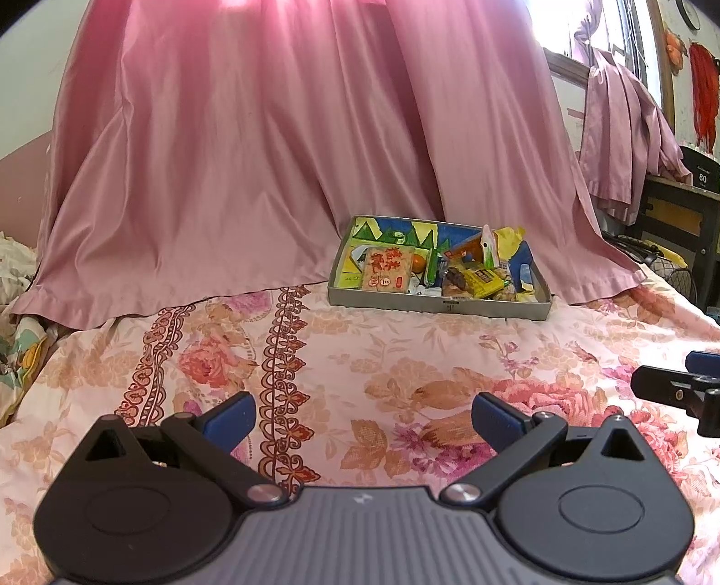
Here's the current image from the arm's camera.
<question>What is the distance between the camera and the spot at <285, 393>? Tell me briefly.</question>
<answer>Approximately 32.5 centimetres.</answer>
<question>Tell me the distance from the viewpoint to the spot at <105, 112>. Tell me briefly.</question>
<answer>Maybe 45.2 centimetres.</answer>
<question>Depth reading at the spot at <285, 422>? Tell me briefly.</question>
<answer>It's roughly 29.0 centimetres from the lens.</answer>
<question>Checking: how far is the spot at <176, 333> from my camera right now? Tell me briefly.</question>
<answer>I'd estimate 40.0 centimetres.</answer>
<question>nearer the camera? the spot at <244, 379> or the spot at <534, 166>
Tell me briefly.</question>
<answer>It looks like the spot at <244, 379> is nearer.</answer>
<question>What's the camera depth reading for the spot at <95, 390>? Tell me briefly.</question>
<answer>About 27.9 centimetres from the camera.</answer>
